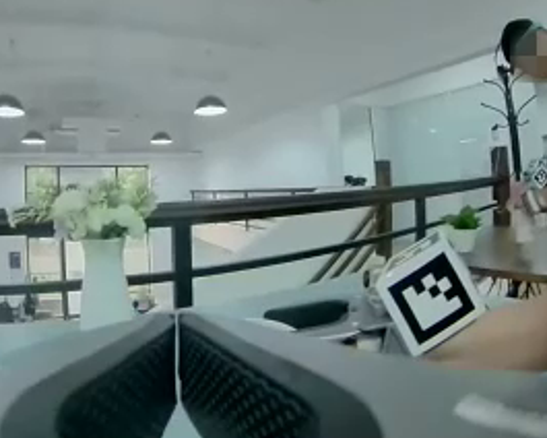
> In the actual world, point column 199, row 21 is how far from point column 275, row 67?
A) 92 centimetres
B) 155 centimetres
B
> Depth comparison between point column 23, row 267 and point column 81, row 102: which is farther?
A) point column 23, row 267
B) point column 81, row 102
A
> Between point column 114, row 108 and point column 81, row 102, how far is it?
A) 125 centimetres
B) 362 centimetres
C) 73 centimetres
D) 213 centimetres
C
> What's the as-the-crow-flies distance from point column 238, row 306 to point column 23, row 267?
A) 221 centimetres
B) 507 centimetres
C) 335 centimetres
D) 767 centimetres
D
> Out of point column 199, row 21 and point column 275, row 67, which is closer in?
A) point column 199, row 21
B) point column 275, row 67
A
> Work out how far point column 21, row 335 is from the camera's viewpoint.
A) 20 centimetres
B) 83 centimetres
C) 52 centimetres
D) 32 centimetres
C
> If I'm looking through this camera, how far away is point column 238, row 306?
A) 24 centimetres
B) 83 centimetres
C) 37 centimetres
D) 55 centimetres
B
